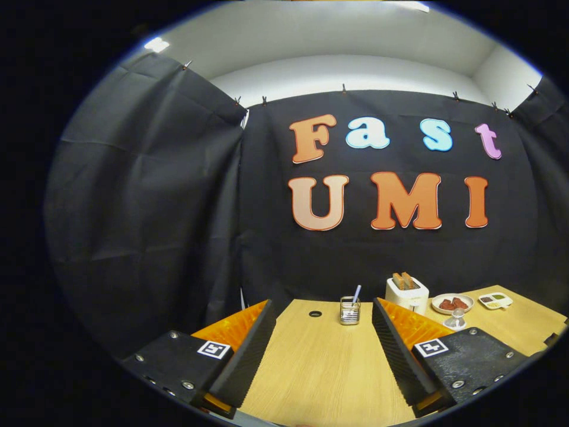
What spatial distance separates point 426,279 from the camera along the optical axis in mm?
696

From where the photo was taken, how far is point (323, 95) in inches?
41.09

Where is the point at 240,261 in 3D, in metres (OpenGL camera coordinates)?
(-0.248, -0.297, -1.023)

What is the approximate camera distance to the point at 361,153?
89.3 centimetres

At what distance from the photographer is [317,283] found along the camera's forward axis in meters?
0.903

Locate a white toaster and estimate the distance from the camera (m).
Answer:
(408, 295), 0.470 m

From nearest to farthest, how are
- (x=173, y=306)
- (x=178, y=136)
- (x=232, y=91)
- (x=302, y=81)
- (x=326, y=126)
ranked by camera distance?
(x=173, y=306), (x=178, y=136), (x=326, y=126), (x=302, y=81), (x=232, y=91)

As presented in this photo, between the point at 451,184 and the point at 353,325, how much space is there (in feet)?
2.901

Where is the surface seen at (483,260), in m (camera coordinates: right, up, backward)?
(1.007, -0.278, -0.573)

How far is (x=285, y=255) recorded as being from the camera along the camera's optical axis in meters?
0.985

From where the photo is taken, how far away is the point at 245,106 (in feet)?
4.363

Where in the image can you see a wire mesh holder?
[349,309]

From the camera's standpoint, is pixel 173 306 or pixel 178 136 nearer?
pixel 173 306

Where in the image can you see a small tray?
(495, 300)

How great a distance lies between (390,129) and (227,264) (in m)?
1.178

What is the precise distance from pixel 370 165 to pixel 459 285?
34.22 inches

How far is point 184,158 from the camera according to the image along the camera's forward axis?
784 mm

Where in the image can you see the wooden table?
(320, 367)

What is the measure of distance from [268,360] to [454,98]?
6.070ft

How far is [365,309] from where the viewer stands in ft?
2.101

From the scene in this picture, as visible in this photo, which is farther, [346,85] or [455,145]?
[346,85]
